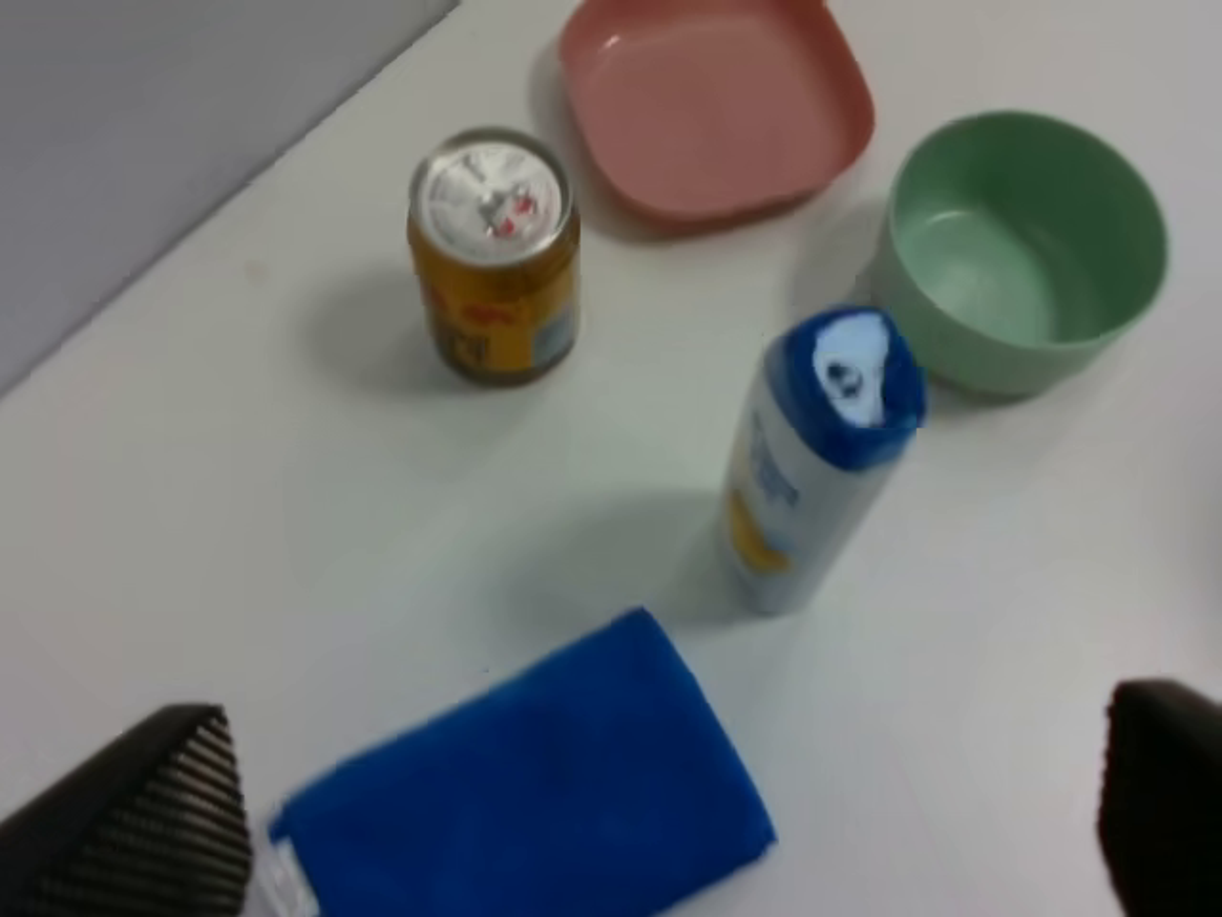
the can width (centimeters): 6
nearest to cam (the pink plate|the blue cloth): blue cloth
deeper object, the white bottle vs the can: can
